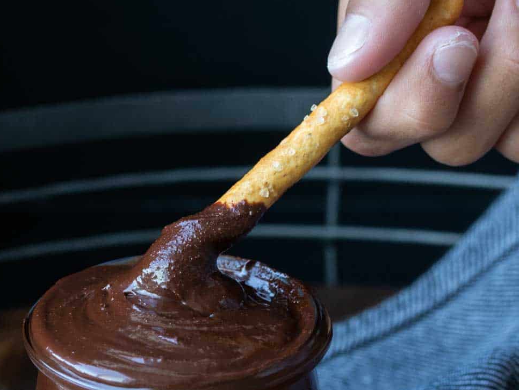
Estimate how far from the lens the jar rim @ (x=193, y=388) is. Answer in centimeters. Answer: 34.0 cm.
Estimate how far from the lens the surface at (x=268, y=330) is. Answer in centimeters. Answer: 35.9 cm.
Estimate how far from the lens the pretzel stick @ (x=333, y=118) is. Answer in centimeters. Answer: 38.0 cm.
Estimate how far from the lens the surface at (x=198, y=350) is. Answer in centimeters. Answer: 34.9 cm.
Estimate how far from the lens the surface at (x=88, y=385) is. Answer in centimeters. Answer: 34.6 cm.
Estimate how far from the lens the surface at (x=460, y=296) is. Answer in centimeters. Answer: 52.7 cm.
